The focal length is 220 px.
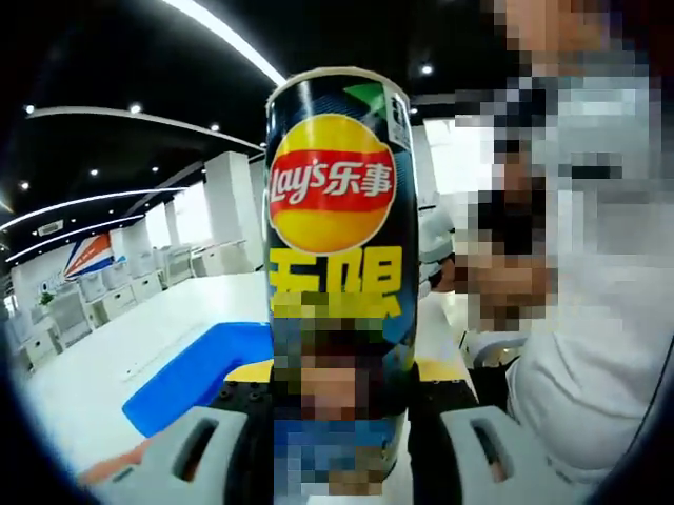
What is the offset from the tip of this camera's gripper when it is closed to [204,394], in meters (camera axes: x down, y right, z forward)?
(0.140, -0.190, 0.093)

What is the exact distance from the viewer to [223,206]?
149.17 inches

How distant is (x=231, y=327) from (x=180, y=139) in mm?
4145

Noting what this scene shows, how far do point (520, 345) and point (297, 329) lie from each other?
48.5cm

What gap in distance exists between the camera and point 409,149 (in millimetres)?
76

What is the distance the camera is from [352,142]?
6.6cm

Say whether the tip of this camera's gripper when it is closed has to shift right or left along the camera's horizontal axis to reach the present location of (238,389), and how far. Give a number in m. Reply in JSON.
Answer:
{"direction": "left", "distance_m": 0.040}

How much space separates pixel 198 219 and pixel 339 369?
18.894ft

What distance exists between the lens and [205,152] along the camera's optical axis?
3557 mm

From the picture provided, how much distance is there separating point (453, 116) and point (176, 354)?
198.95 inches

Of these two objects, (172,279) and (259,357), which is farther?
(172,279)

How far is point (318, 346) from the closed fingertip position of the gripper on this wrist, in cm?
5.7

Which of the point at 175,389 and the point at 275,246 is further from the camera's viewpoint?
the point at 175,389

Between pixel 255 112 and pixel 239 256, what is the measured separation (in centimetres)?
244.7

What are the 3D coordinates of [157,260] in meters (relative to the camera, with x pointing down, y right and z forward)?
(0.046, -2.092, 1.838)

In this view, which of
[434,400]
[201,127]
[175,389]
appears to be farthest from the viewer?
[201,127]

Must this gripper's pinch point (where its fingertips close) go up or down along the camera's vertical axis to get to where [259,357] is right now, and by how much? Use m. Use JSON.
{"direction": "down", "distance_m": 0.103}

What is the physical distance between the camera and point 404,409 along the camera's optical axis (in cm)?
7.8

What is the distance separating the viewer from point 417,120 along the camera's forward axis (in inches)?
144.61

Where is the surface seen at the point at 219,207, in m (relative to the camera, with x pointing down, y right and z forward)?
(-0.954, -2.451, 3.814)

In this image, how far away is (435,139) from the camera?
3.62 m

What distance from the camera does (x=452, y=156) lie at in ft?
11.73

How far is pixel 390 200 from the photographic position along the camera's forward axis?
2.78 inches

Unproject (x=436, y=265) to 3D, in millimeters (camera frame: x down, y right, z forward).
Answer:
(13, 131, 298)

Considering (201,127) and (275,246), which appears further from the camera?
(201,127)

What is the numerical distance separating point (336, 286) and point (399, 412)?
0.205 feet

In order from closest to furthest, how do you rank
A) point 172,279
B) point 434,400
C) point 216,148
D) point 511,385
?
point 434,400 < point 511,385 < point 172,279 < point 216,148
